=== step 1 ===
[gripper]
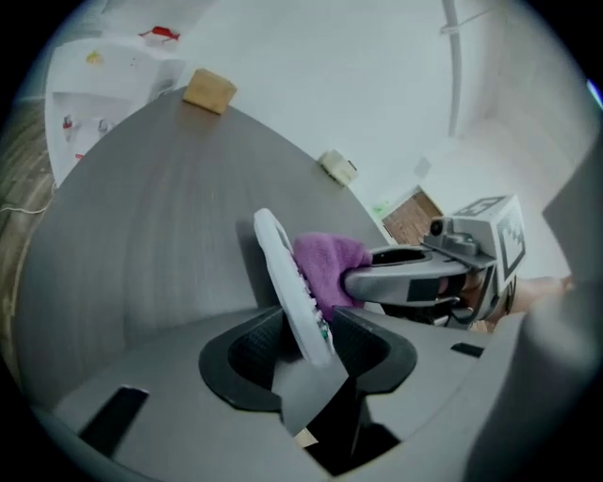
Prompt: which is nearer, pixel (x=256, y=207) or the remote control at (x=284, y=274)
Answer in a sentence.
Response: When pixel (x=256, y=207) and the remote control at (x=284, y=274) are compared by distance to the camera, the closer is the remote control at (x=284, y=274).

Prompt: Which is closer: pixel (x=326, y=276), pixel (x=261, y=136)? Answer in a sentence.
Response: Between pixel (x=326, y=276) and pixel (x=261, y=136), the lens is nearest to pixel (x=326, y=276).

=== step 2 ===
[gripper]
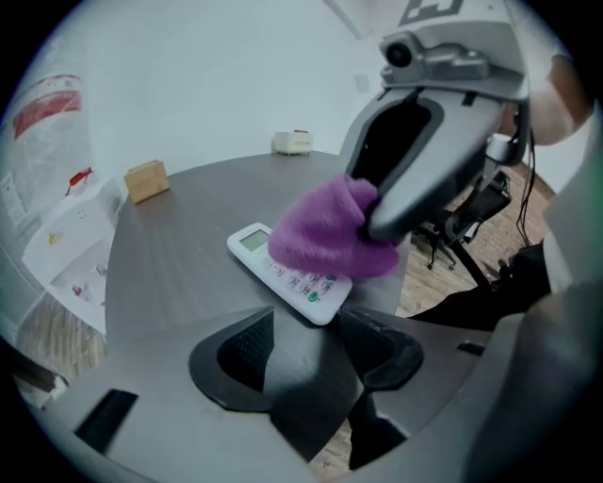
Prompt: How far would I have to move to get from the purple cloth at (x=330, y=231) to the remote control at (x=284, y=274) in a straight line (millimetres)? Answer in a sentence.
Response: Going straight from the purple cloth at (x=330, y=231) to the remote control at (x=284, y=274) covers 57 mm.

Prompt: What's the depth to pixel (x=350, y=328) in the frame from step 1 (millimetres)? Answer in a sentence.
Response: The depth of pixel (x=350, y=328) in the frame from step 1 is 72 mm.

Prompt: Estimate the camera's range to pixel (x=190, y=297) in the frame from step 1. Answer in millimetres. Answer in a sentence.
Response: The z-distance from the camera to pixel (x=190, y=297) in the frame from step 1 is 70 mm.

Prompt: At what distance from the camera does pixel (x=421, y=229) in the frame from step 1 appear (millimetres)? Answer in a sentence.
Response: From where the picture was taken, pixel (x=421, y=229) in the frame from step 1 is about 1499 mm away.

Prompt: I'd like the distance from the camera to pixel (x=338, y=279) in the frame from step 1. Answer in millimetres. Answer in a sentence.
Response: The image puts pixel (x=338, y=279) in the frame from step 1 at a depth of 113 mm.

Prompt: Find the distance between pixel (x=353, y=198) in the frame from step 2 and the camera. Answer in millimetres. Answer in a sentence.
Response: Pixel (x=353, y=198) in the frame from step 2 has a depth from the camera of 77 mm.

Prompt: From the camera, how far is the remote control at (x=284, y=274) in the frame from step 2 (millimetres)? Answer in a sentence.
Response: The remote control at (x=284, y=274) in the frame from step 2 sits 114 mm from the camera.

